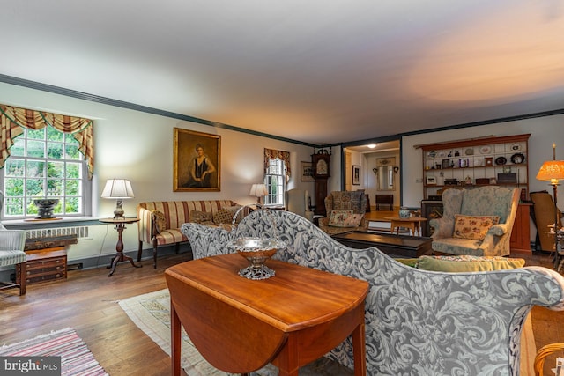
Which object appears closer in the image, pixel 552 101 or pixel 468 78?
pixel 468 78

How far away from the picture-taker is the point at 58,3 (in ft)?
6.19

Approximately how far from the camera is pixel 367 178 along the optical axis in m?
10.7

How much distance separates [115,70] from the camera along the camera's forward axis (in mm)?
2939

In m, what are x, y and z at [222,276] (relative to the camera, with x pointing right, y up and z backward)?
(-0.26, -0.38, -1.19)

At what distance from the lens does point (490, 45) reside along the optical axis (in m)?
2.44

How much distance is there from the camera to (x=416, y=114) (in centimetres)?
471

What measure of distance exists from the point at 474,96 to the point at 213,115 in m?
3.93

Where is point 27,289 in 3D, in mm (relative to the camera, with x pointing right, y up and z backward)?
(-2661, -1061, -2887)

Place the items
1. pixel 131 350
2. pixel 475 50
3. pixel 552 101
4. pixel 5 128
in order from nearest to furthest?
pixel 131 350, pixel 475 50, pixel 5 128, pixel 552 101

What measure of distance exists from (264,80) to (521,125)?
4751mm

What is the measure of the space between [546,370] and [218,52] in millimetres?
3252

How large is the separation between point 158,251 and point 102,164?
58.9 inches

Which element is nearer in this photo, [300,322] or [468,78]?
[300,322]

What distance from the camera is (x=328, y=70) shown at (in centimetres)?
293

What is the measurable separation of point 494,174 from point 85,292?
656 centimetres

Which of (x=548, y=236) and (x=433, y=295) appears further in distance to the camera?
(x=548, y=236)

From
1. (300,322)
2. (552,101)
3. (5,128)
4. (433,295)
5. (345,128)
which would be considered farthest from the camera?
(345,128)

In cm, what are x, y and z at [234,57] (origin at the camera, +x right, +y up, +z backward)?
(-46, 126, -266)

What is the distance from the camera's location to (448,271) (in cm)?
108

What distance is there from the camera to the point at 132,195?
3.66 m

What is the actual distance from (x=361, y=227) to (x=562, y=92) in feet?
10.6

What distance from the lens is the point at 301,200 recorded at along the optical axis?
6.63 meters
